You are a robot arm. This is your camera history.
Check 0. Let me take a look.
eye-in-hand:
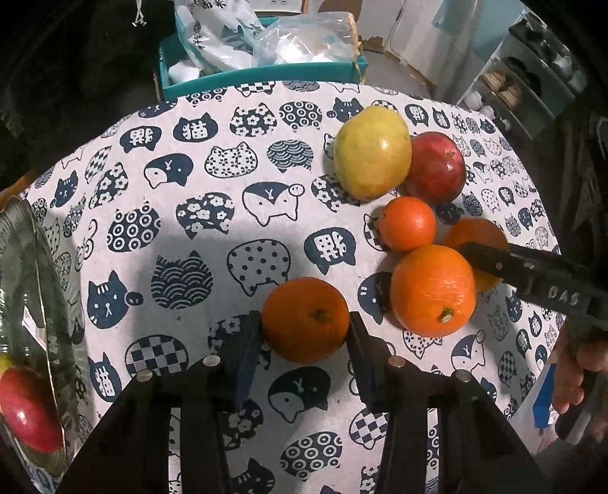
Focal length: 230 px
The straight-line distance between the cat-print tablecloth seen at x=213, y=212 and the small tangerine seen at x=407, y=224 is 5.2 in.
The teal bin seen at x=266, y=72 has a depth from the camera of 9.9 in.
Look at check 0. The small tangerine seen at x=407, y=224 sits 5.7 in from the camera.
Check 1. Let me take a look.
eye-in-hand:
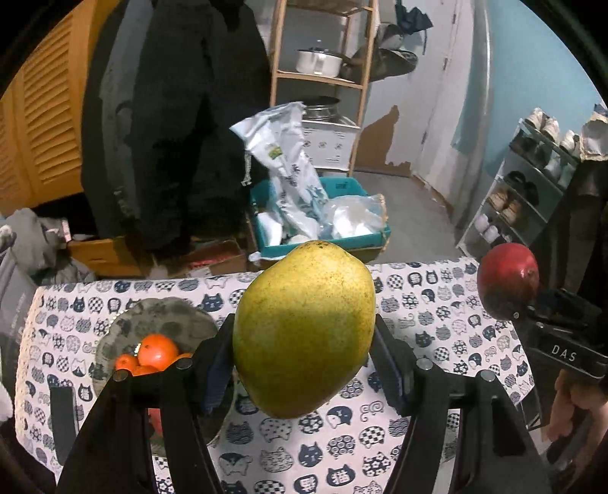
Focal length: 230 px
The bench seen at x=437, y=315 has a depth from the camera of 16.8 in.
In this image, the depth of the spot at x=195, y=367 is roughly 2.8 in.
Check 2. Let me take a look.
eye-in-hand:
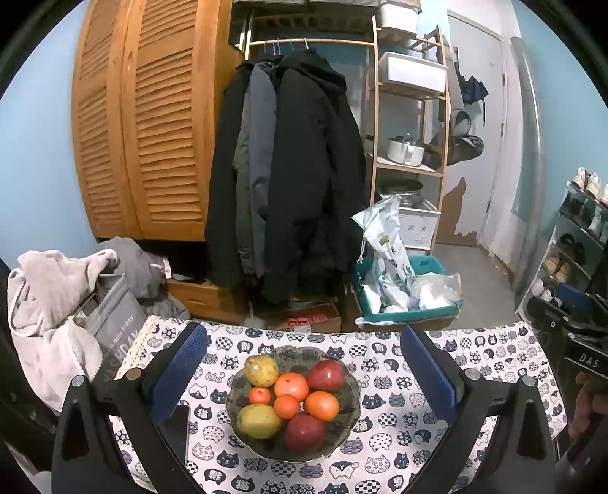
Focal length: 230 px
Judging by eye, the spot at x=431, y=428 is 12.4 in from the camera.
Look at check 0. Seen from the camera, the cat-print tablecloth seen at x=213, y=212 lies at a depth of 5.8 in.
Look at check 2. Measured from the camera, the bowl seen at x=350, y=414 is 14.4 in away.
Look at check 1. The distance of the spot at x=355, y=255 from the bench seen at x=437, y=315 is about 10.8 in.
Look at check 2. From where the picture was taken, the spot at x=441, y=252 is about 64.0 in away.
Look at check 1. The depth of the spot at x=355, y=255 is 24.5 in.
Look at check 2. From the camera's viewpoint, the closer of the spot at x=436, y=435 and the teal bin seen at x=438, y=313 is the spot at x=436, y=435.
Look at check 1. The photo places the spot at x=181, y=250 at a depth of 31.0 in.
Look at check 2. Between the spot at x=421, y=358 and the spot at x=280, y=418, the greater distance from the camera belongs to the spot at x=280, y=418.
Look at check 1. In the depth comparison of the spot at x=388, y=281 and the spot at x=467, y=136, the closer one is the spot at x=388, y=281.
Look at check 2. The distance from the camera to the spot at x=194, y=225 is 29.4 in.
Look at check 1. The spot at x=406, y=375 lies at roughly 2.6 in from the camera.
